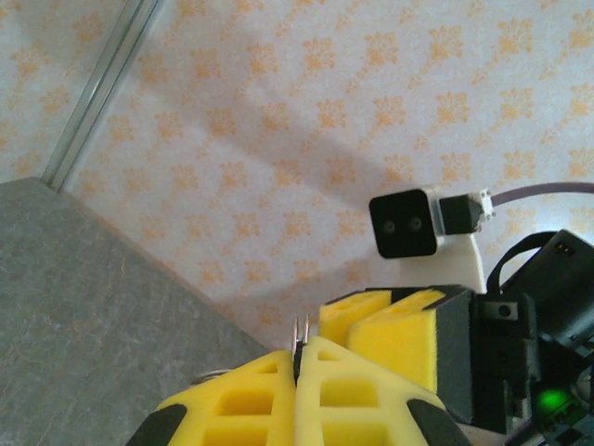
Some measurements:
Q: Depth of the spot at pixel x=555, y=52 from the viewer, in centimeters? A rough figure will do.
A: 52 cm
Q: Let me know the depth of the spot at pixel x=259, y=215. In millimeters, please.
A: 666 mm
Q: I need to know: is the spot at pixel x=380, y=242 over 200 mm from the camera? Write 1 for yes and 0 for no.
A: 1
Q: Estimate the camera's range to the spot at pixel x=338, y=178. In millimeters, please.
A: 627 mm
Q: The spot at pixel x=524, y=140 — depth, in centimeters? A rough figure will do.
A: 57 cm
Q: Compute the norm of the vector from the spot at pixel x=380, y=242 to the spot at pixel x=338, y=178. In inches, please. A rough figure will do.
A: 16 in
